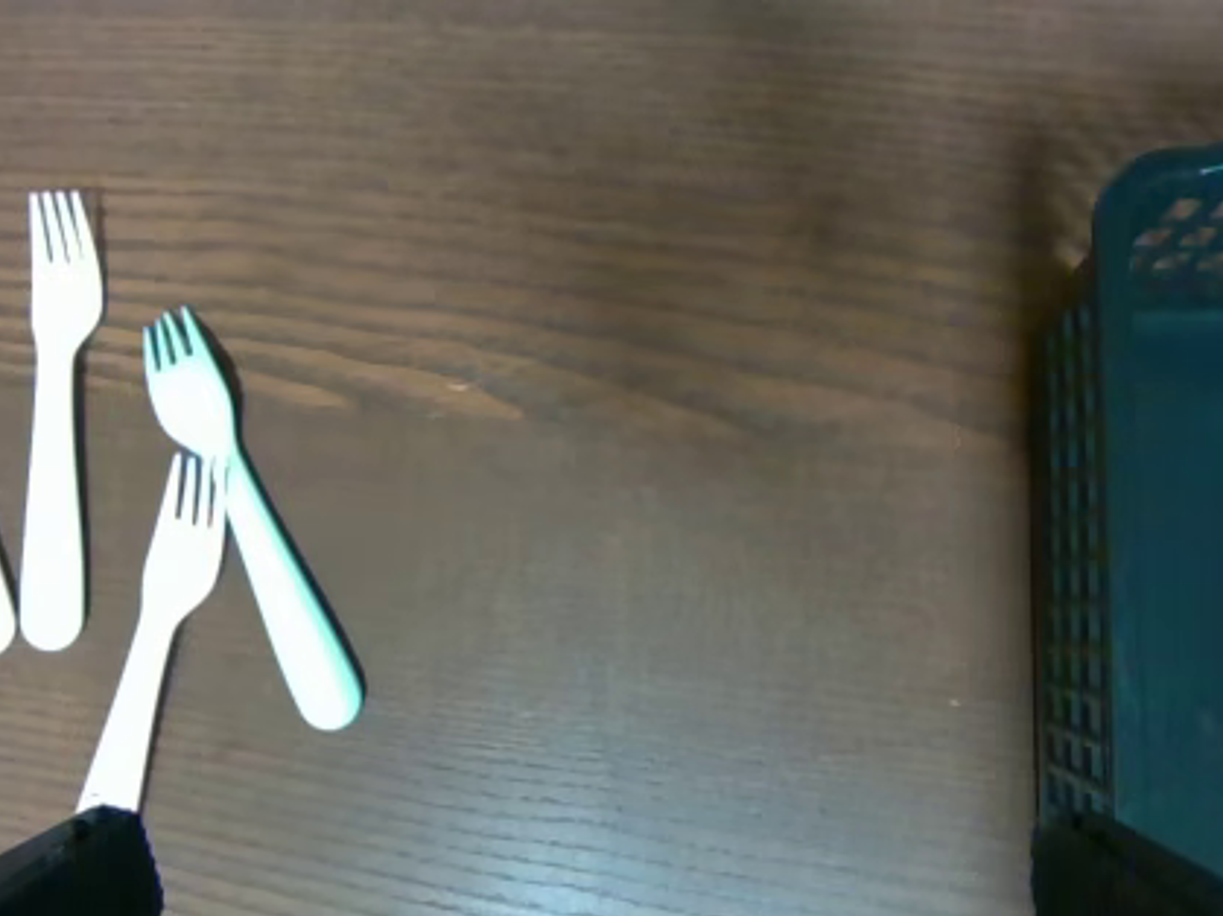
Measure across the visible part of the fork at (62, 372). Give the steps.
Physical size ~ 16.8 cm
Edges: (56, 649), (67, 194)
Size in pixels = sqrt((67 - 56)**2 + (649 - 194)**2) = 455 px
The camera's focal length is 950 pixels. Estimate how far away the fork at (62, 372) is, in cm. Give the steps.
Depth = focal length * physical size / size in pixels = 950 * 16.8 / 455 = 35.1 cm
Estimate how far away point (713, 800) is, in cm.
31.0
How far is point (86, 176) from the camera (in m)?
0.350
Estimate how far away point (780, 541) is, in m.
0.315
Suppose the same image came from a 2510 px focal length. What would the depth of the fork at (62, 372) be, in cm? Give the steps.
Depth = focal length * physical size / size in pixels = 2510 * 16.8 / 455 = 92.7 cm
